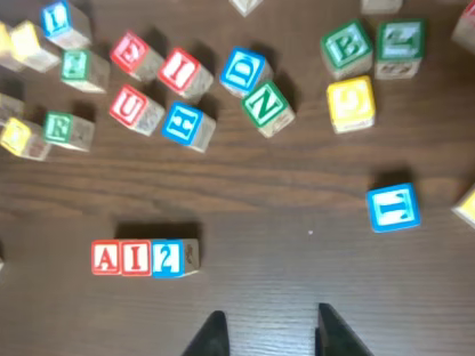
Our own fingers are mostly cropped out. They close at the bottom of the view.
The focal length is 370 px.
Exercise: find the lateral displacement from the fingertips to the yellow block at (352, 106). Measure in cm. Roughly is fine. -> 6 cm right, approximately.
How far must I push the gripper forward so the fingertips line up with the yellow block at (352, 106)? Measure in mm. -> That'd be 203 mm.
